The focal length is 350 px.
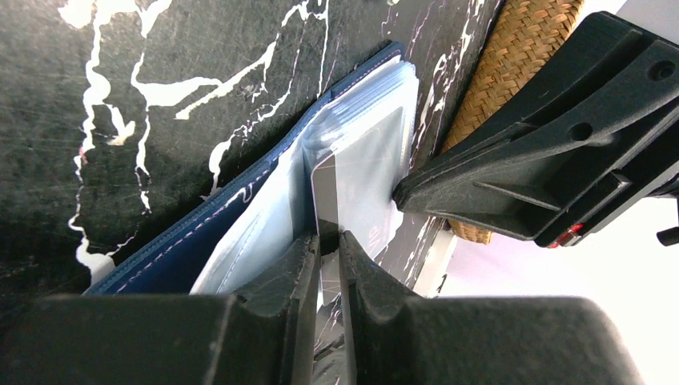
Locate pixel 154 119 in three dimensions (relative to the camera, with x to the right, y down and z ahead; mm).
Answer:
(-40, -17, 77)

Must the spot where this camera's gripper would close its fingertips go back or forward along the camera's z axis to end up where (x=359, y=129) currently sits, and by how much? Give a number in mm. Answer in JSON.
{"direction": "back", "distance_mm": 22}

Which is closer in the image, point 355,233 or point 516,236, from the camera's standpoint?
point 355,233

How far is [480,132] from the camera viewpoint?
0.165 m

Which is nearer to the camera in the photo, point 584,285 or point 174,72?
point 174,72

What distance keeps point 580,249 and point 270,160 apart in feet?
2.441

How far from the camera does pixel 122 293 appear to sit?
0.080 meters

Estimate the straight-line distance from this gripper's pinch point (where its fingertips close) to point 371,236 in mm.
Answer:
32

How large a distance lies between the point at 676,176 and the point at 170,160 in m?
0.242

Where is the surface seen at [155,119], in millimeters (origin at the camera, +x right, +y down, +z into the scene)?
(-40, -17, 77)

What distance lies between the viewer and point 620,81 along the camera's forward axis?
0.457ft

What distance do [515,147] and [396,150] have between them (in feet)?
0.174

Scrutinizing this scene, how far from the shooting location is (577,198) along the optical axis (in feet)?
0.545

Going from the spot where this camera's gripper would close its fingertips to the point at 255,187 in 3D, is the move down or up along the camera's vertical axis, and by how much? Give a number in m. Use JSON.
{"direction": "up", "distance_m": 0.020}

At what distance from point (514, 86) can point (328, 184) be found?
0.246 metres

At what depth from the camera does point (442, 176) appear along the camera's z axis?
16.0 cm

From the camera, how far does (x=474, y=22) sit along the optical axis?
0.268m

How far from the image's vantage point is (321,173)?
122mm

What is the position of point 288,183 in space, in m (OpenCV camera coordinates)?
(-0.015, -0.004, 0.119)

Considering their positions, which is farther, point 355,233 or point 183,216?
point 355,233

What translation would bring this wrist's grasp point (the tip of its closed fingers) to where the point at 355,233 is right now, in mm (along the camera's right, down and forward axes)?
(12, -1, 8)

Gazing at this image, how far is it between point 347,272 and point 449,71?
21.3cm

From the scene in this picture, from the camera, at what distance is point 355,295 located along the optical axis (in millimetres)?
79

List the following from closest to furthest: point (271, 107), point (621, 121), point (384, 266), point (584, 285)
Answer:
1. point (271, 107)
2. point (621, 121)
3. point (384, 266)
4. point (584, 285)

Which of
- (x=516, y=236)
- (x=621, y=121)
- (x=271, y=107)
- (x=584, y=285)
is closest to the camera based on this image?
(x=271, y=107)

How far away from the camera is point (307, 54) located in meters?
0.113

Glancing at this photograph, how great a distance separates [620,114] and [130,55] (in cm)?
17.0
